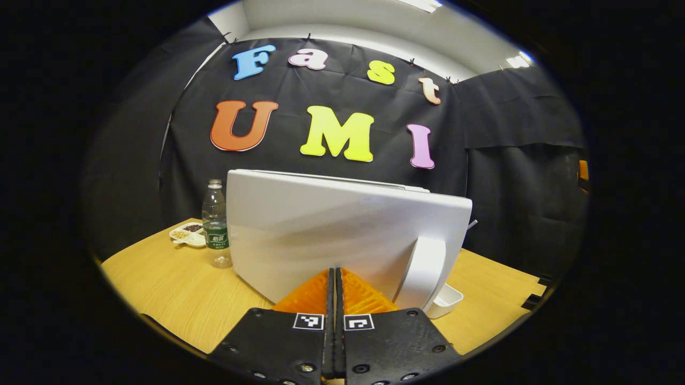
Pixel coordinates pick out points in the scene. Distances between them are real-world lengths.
The spot at (x=481, y=182) and the spot at (x=372, y=240) sit about forty-four inches from each other.
The depth of the spot at (x=336, y=146) is thirty inches.
The white microwave door at pixel (x=332, y=224) sits six inches from the camera.
The depth of the spot at (x=351, y=108) exceeds that of the spot at (x=248, y=122) by five inches.
The spot at (x=481, y=182) lies at roughly thirty-two inches from the camera.
Of the spot at (x=286, y=273) and the spot at (x=352, y=285), the lower depth value goes to the spot at (x=352, y=285).
Relative to the camera, the spot at (x=372, y=240) sits at a depth of five inches.
